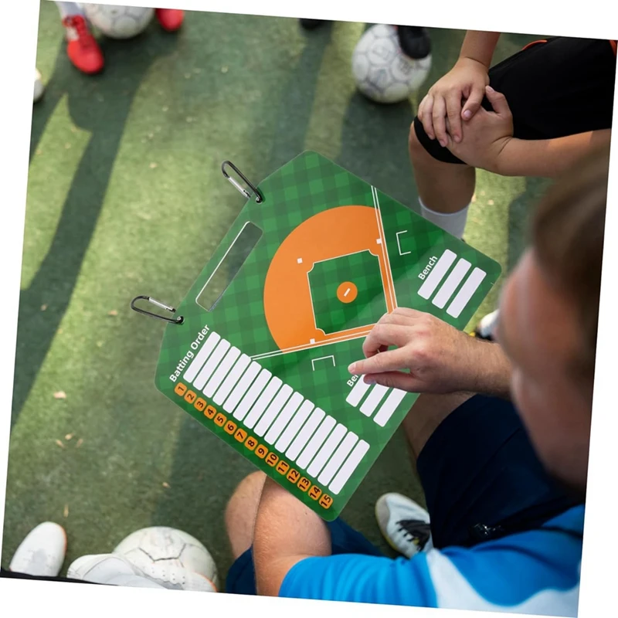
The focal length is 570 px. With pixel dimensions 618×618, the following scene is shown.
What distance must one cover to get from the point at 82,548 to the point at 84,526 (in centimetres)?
5

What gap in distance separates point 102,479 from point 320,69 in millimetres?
1133

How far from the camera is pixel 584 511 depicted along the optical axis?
761 mm

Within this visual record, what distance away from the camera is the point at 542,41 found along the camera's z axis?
96 cm

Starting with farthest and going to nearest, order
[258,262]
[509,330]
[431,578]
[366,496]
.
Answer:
1. [366,496]
2. [258,262]
3. [431,578]
4. [509,330]

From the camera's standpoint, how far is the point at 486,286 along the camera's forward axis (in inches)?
33.3

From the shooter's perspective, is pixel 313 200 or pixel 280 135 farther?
pixel 280 135

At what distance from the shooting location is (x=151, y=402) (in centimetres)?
133

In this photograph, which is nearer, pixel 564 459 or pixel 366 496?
pixel 564 459

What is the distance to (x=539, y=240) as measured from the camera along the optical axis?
0.51m

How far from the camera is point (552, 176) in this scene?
907 mm

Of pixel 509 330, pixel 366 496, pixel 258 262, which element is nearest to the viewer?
pixel 509 330

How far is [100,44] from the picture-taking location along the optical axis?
1490 millimetres

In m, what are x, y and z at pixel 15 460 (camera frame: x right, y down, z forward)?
(-0.67, 0.35, 1.32)

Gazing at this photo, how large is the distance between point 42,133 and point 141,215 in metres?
0.34

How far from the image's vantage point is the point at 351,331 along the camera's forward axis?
853 millimetres

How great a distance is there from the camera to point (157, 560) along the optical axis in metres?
1.13

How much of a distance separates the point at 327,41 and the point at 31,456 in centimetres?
125

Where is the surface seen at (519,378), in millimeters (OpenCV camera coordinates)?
(227, 75, 620)

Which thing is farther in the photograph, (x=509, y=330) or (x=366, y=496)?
(x=366, y=496)

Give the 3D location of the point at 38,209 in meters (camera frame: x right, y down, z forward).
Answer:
(-0.67, -0.24, 1.42)

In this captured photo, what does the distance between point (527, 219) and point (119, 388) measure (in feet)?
3.44

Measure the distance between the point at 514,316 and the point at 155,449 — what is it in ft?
3.21
